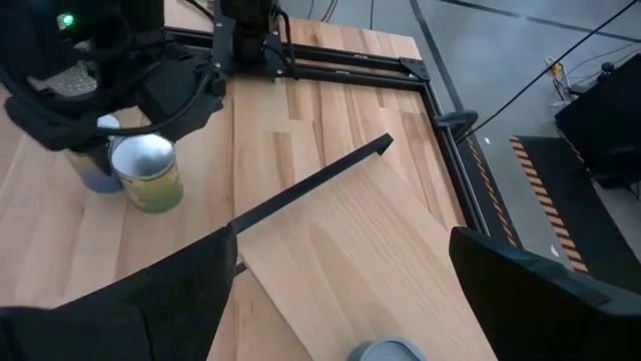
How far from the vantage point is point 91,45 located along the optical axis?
0.761 feet

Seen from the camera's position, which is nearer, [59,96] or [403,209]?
[59,96]

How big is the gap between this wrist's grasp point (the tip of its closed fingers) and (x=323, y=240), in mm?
208

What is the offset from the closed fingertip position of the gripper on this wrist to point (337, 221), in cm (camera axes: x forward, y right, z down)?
(21.9, 0.9, 2.1)

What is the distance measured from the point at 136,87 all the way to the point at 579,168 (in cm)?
259.3

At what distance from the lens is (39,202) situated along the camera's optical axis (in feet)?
1.304

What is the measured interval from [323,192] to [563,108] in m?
2.610

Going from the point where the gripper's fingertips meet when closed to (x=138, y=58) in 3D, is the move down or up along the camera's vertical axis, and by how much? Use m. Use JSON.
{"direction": "up", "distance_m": 0.120}

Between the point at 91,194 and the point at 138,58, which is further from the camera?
the point at 91,194

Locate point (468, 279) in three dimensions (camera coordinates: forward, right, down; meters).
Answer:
(0.097, 0.045, 0.029)

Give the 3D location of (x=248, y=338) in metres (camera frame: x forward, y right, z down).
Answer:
(0.387, -0.083, 0.187)

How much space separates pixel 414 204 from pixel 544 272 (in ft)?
0.981

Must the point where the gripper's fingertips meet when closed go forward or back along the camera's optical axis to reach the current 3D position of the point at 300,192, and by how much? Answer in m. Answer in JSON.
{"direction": "forward", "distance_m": 0.185}

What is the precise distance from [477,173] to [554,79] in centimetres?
144.2

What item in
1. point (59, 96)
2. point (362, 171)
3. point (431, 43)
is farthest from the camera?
point (431, 43)

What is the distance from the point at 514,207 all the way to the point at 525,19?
223.5 cm

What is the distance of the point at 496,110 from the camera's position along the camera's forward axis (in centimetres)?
219.8

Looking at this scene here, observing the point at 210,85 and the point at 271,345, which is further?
the point at 271,345

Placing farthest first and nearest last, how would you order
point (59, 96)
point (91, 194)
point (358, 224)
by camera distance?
1. point (91, 194)
2. point (358, 224)
3. point (59, 96)

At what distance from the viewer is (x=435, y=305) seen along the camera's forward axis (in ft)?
1.024

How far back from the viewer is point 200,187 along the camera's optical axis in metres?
0.464

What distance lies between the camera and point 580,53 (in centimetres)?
285.4

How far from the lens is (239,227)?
0.866 ft

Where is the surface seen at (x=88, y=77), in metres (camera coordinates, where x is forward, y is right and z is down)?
(0.266, -0.190, -0.087)

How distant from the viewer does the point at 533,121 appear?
2.226 meters

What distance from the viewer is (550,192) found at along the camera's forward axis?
191.5 centimetres

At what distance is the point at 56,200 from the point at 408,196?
17.03 inches
